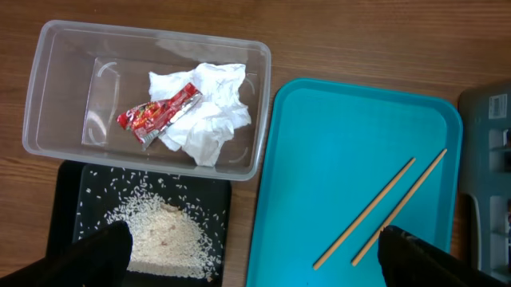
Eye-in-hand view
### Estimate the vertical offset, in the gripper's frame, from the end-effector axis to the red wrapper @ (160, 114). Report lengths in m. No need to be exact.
The gripper should go 0.06 meters down.

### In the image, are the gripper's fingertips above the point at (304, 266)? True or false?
True.

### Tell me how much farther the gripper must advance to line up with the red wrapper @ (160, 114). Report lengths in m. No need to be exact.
0.31 meters forward.

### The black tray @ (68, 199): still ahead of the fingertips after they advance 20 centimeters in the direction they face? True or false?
True

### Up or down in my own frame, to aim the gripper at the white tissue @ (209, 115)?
Shift down.

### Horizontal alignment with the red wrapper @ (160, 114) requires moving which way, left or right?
The red wrapper @ (160, 114)? left.

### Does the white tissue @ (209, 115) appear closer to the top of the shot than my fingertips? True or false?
True.

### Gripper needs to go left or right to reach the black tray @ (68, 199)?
It's left for the black tray @ (68, 199).

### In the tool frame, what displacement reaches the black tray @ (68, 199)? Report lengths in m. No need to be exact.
It's 0.30 meters to the left, 0.19 meters down and 0.26 meters forward in the gripper's frame.

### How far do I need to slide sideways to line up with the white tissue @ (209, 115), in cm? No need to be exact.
From here, 7 centimeters to the left.

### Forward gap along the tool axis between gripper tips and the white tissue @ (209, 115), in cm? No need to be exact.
It's 32 centimeters.

